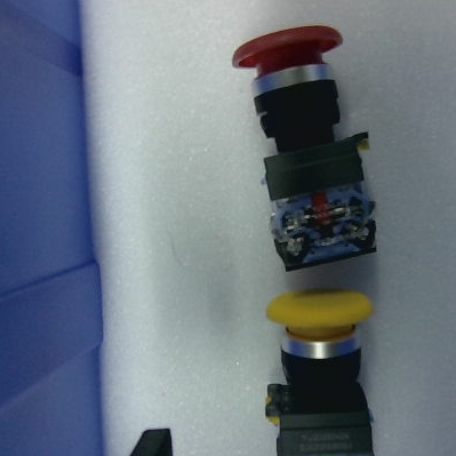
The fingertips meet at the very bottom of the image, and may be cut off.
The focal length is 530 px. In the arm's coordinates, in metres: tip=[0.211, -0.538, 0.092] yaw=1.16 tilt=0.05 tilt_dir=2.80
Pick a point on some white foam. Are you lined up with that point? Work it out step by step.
White foam: at (430, 64)
Going straight down, the gripper lands at: (333, 405)
Offset right in the picture ≈ 0.040 m
Offset up in the picture ≈ 0.124 m
Picture right, in the arm's axes = (cos(yaw), sin(yaw)) = (cos(1.16), sin(1.16)) = (0.399, 0.917)
Picture up, in the arm's axes = (-sin(yaw), cos(yaw)) = (-0.917, 0.399)
Move = offset right × picture right + offset up × picture up = 0.040 × (0.399, 0.917) + 0.124 × (-0.917, 0.399) = (-0.098, 0.086) m
Target = tip + move = (0.211, -0.538) + (-0.098, 0.086) = (0.113, -0.452) m
Distance to move = √((-0.098)² + 0.086²) = 0.130 m
Lined up (within 0.02 m)? 0.130 ≥ 0.02, so no
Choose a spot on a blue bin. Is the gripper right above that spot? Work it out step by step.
Blue bin: at (14, 274)
Going straight down, the gripper lands at: (333, 405)
Offset right in the picture ≈ -0.096 m
Offset up in the picture ≈ 0.052 m
Picture right, in the arm's axes = (cos(yaw), sin(yaw)) = (cos(1.16), sin(1.16)) = (0.399, 0.917)
Picture up, in the arm's axes = (-sin(yaw), cos(yaw)) = (-0.917, 0.399)
Move = offset right × picture right + offset up × picture up = -0.096 × (0.399, 0.917) + 0.052 × (-0.917, 0.399) = (-0.086, -0.067) m
Target = tip + move = (0.211, -0.538) + (-0.086, -0.067) = (0.125, -0.605) m
Distance to move = √((-0.086)² + (-0.067)²) = 0.109 m
Lined up (within 0.02 m)? 0.109 ≥ 0.02, so no
